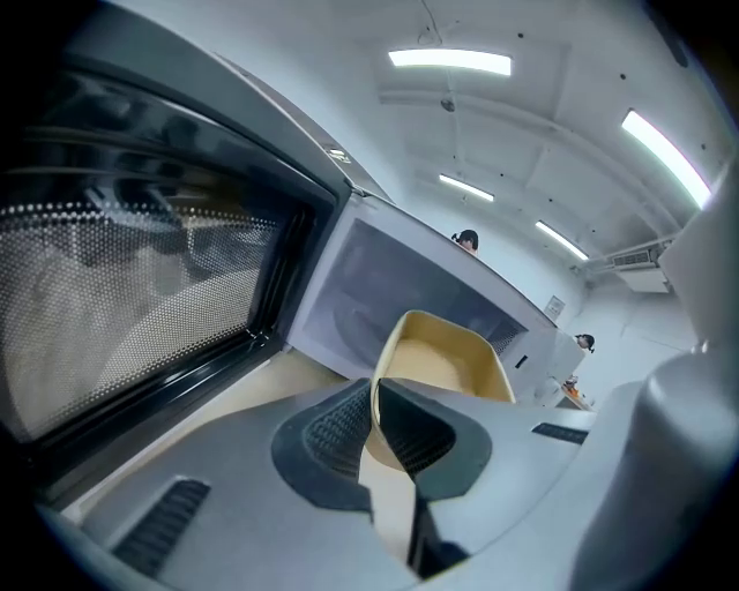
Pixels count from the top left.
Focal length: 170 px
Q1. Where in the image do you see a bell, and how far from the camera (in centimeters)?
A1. No bell in view, so I can't say.

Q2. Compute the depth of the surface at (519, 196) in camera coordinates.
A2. 274.3 centimetres

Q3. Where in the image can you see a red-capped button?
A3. There isn't a red-capped button in this view.

